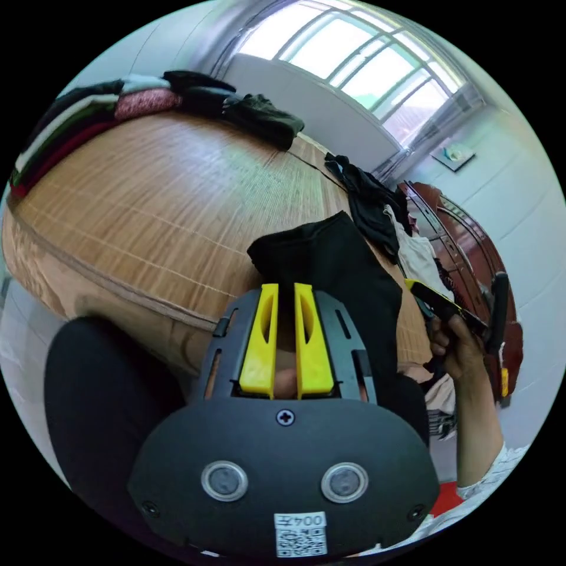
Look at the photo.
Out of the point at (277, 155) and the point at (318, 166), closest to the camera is the point at (277, 155).
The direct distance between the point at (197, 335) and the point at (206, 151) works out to 44.3 centimeters.
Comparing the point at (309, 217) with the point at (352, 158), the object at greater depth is the point at (352, 158).
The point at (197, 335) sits 17.3 centimeters from the camera.
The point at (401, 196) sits 89.0 centimeters from the camera.
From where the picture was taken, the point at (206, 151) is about 31.3 centimeters away.
